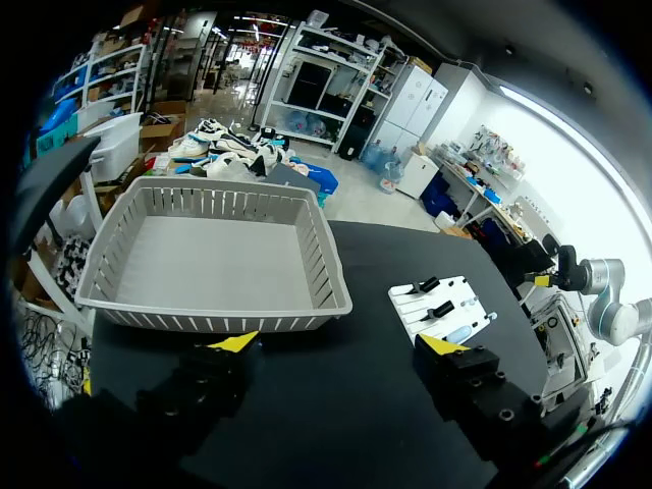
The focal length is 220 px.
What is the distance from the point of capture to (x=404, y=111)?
2.652 metres

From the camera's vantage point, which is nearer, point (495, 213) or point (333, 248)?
point (333, 248)

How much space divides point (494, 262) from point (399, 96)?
261.0cm

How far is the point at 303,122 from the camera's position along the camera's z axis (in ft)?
8.658

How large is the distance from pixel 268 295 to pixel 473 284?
56.4 cm

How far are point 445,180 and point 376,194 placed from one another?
1.462 metres

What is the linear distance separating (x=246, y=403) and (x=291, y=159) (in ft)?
4.645

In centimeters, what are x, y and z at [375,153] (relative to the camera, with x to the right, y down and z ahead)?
(51.1, -154.4, 292.9)

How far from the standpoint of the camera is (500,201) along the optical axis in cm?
236.6

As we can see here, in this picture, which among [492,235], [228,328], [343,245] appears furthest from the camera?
[492,235]

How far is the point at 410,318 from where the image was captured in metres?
0.359

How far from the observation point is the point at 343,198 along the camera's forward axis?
2.176 m

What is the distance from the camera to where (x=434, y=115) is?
9.277 ft

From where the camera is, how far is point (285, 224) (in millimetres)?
406

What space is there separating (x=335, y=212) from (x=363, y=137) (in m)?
1.771

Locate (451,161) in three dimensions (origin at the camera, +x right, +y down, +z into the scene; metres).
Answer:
(1.775, -1.528, 2.884)

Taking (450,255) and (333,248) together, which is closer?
(333,248)

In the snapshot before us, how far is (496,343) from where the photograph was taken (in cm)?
42.1

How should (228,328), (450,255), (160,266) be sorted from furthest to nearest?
(450,255), (160,266), (228,328)

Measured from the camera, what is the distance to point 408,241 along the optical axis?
54.8 centimetres

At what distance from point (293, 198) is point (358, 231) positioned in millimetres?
177

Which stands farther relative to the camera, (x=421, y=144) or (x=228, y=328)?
(x=421, y=144)

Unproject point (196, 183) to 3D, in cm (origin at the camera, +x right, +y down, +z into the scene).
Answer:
(-24.2, -12.1, 28.4)
